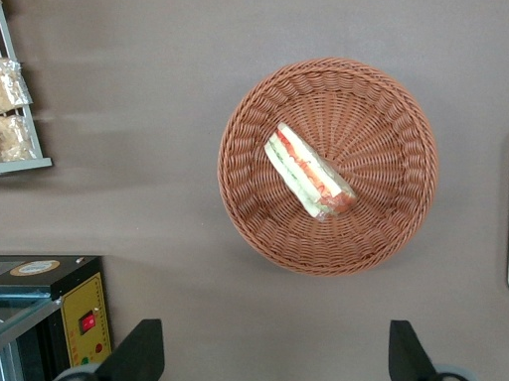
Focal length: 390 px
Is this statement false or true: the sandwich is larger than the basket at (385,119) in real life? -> false
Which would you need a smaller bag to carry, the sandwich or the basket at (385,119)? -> the sandwich
